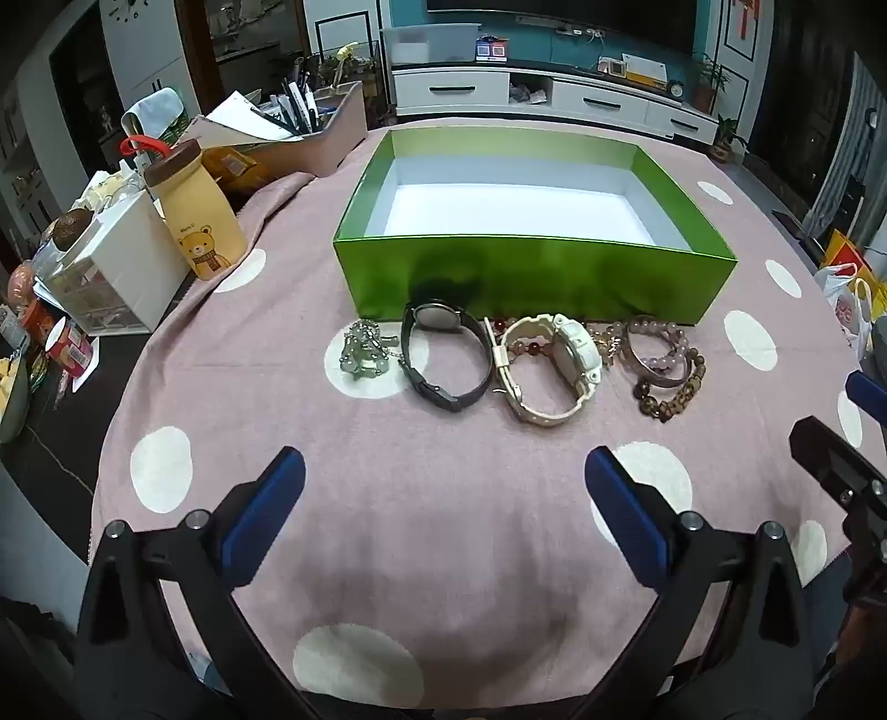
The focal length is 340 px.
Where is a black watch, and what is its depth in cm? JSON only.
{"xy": [432, 316], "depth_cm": 22.0}
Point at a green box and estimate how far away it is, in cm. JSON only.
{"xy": [494, 221], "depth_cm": 30.6}
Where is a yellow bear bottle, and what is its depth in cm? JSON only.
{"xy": [201, 221], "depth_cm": 24.5}
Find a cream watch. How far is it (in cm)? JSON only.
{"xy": [574, 356], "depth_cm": 17.9}
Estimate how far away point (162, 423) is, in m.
0.198
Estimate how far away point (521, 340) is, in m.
0.220
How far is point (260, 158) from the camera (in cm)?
34.2
